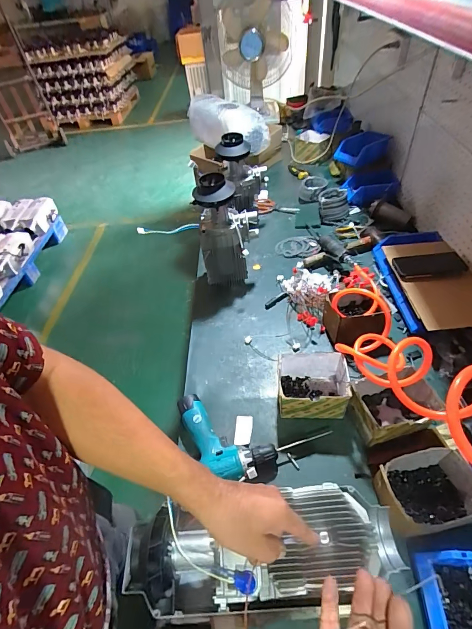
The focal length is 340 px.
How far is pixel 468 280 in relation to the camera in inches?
34.27

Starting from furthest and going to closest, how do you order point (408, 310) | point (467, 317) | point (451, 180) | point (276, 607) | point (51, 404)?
point (451, 180) → point (408, 310) → point (467, 317) → point (276, 607) → point (51, 404)

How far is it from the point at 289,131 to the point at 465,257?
4.913 feet

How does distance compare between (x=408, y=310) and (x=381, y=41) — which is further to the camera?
(x=381, y=41)

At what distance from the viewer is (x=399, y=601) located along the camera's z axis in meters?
0.322

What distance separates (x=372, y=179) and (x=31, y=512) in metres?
1.446

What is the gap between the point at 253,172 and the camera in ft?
3.577

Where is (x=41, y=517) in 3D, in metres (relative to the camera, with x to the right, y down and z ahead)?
(-0.149, 0.155, 0.261)

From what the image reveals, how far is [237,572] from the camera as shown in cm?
43.1

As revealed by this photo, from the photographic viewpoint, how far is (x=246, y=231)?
3.066 feet

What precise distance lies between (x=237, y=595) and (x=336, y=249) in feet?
2.791

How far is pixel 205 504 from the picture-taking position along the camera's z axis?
382 millimetres

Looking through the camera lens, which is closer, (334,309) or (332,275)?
(334,309)

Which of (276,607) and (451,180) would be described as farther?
(451,180)

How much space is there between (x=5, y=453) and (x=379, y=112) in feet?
5.370

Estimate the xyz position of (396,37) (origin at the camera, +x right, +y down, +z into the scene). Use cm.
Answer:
(52.0, -90.1, 110.5)

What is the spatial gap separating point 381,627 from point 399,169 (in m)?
1.324

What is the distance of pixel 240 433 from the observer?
29.66 inches

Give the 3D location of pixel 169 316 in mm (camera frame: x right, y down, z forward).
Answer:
(-382, 14, 1952)

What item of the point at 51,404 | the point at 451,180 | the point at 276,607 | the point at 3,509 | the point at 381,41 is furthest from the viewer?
the point at 381,41

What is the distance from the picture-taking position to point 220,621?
1.626 ft

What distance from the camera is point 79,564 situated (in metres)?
0.312

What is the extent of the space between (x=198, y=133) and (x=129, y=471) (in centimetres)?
142.1
